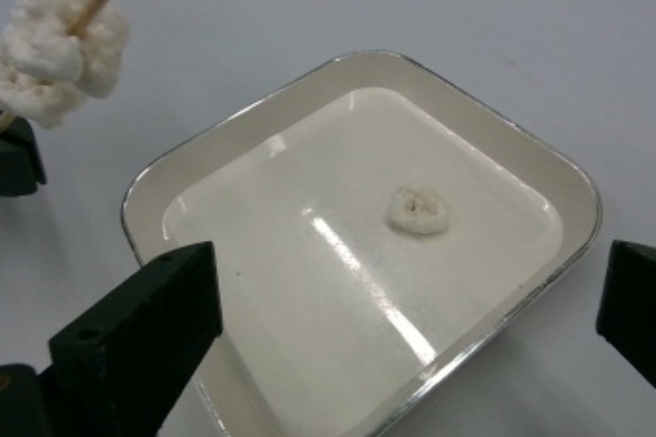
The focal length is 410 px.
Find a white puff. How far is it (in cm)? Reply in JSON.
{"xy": [417, 209], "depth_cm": 16.1}
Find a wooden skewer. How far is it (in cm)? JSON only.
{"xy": [84, 21], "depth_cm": 9.1}
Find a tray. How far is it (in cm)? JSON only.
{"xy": [364, 303], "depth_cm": 14.9}
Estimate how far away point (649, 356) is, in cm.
8.0
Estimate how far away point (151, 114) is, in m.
0.23
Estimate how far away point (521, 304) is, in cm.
12.5
